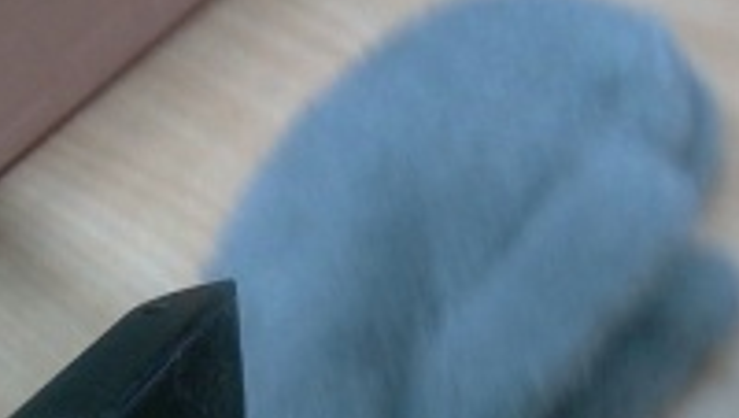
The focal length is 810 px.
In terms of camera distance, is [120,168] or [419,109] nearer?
[419,109]

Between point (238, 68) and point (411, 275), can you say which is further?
point (238, 68)

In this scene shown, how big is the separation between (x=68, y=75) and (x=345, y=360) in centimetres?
18.3

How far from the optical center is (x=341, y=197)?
0.22 metres

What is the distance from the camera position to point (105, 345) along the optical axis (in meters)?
0.08

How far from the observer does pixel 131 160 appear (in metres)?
0.30

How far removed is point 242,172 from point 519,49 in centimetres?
10.5

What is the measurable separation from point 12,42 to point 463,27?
15.5 cm

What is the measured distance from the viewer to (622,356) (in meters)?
0.19

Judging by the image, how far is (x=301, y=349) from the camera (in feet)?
0.65

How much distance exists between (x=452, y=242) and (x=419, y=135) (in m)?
0.04

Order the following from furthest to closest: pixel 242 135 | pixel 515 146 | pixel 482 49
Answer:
1. pixel 242 135
2. pixel 482 49
3. pixel 515 146

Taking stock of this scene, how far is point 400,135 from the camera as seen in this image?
22.8 centimetres

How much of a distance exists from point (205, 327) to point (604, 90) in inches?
6.57

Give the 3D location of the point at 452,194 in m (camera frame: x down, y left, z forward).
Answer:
(-0.004, -0.022, 0.213)

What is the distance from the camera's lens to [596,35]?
0.780 ft

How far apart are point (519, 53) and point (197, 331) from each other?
17.4 cm

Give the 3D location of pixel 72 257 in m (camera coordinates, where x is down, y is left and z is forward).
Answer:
(0.017, 0.098, 0.281)

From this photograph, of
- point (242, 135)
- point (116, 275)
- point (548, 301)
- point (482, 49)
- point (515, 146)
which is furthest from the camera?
point (242, 135)

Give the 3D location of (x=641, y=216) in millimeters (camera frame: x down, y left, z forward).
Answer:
(2, -68, 197)

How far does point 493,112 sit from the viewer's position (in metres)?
0.23

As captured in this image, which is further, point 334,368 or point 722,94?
point 722,94

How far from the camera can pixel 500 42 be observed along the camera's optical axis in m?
0.24
